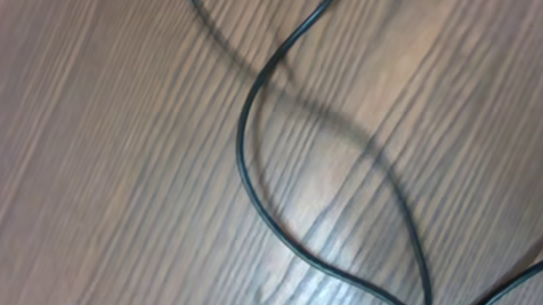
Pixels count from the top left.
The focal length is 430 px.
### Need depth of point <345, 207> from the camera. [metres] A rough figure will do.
0.26 metres

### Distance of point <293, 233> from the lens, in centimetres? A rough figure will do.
27 centimetres

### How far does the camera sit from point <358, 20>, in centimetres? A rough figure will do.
28 centimetres

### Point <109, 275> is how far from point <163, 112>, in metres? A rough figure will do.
0.12 metres

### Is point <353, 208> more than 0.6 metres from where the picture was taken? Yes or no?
no

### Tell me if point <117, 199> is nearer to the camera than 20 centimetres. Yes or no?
no

